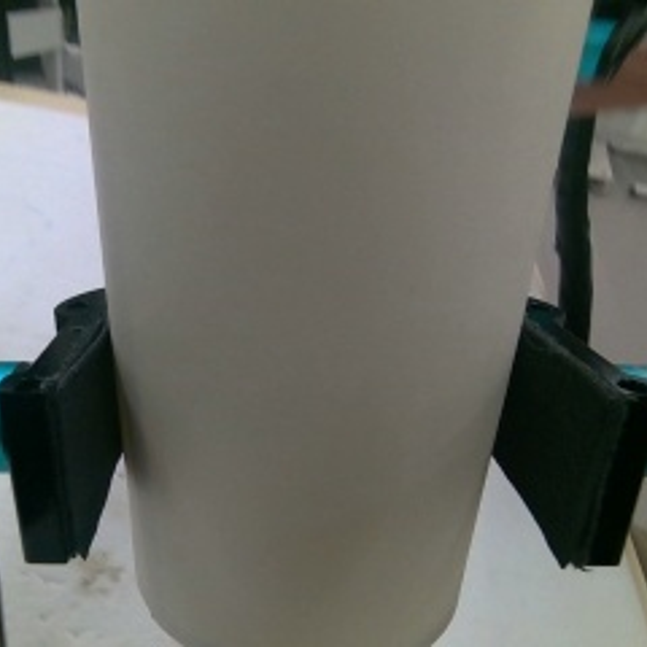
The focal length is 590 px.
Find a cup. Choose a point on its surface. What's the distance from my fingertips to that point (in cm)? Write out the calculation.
Where the fingertips would meet: pixel (298, 361), depth: about 11.4 cm
Cup: pixel (311, 311), depth: about 6.5 cm
Forward = object depth - fingertip depth = 6.5 - 11.4 = -4.9 cm
Right of the fingertips: about -0.3 cm
Down from the fingertips: about -0.9 cm
Straight-line distance = sqrt(forward^2 + right^2 + down^2) = sqrt((-4.9)^2 + (-0.3)^2 + (-0.9)^2) = 5.0 cm
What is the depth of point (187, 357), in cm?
7.3
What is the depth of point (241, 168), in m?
0.060
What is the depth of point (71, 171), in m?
0.435
